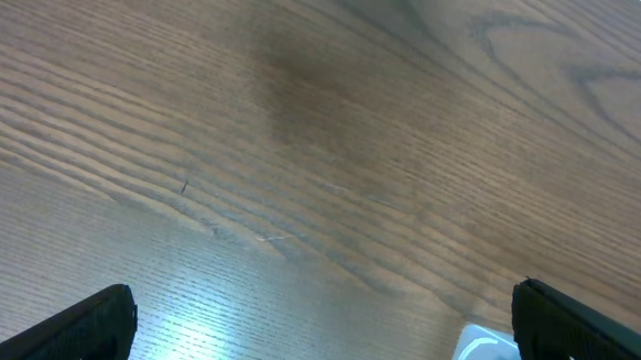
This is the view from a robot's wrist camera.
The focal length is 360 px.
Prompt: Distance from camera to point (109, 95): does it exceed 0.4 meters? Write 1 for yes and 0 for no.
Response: 0

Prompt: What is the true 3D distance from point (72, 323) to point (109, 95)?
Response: 0.252 meters.

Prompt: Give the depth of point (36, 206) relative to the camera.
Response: 0.269 meters.

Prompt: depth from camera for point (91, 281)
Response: 0.272 meters.

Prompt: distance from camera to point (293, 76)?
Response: 0.296 meters.

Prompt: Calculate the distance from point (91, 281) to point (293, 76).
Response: 0.220 meters.

